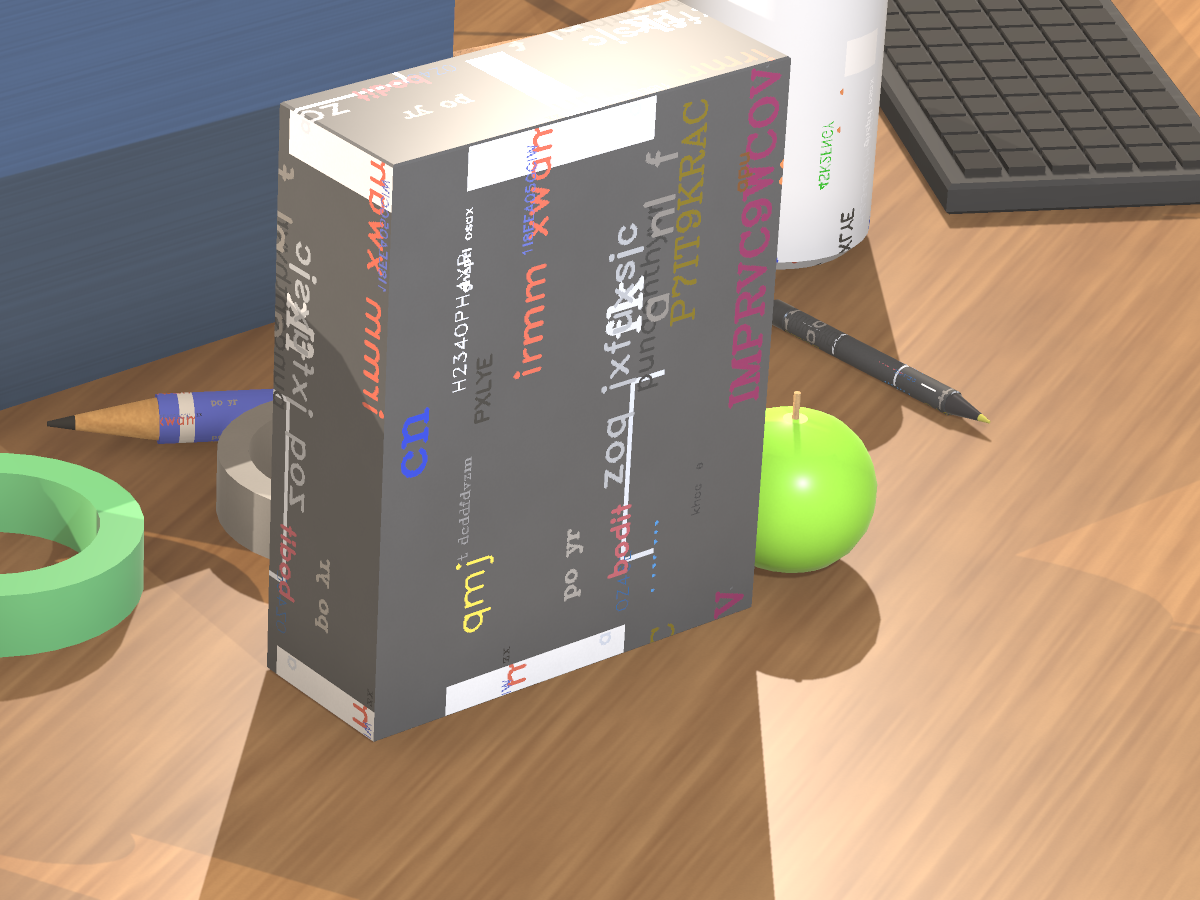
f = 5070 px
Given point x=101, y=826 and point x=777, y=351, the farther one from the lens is point x=777, y=351.
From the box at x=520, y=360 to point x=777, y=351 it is 0.3 m.
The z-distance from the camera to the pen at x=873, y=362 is 2.0 m.
